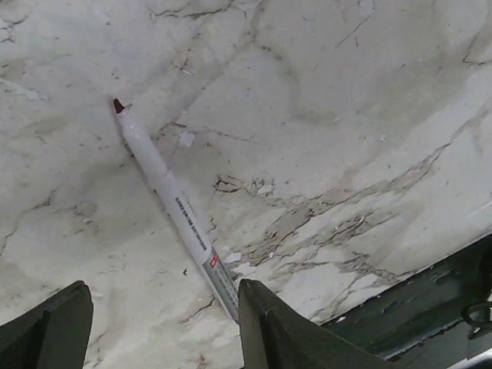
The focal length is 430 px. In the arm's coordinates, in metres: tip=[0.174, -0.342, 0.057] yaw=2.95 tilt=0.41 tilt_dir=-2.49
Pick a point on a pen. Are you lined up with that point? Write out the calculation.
Pen: at (160, 177)
Spot straight below the gripper: (139, 226)
Gap right in the image: about 0.010 m
Gap up in the image: about 0.022 m
Image right, in the arm's axes = (cos(yaw), sin(yaw)) = (cos(2.95), sin(2.95)) = (-0.982, 0.190)
Image up, in the arm's axes = (-sin(yaw), cos(yaw)) = (-0.190, -0.982)
Move = gap right * image right + gap up * image up = 0.010 * (-0.982, 0.190) + 0.022 * (-0.190, -0.982) = (-0.014, -0.020) m
New position = tip + move = (0.174, -0.342) + (-0.014, -0.020) = (0.160, -0.362) m
Length of the move = sqrt((-0.014)^2 + (-0.020)^2) = 0.024 m
Lined up (within 0.02 m)? 0.024 >= 0.02, so no
